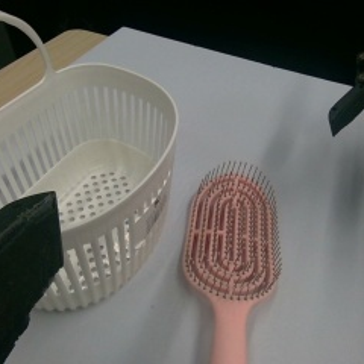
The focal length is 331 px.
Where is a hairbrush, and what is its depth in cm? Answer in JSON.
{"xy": [234, 234], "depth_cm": 26.6}
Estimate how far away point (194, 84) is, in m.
0.439
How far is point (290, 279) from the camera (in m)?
0.258
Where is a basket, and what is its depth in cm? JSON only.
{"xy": [43, 175], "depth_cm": 25.9}
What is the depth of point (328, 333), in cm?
23.2
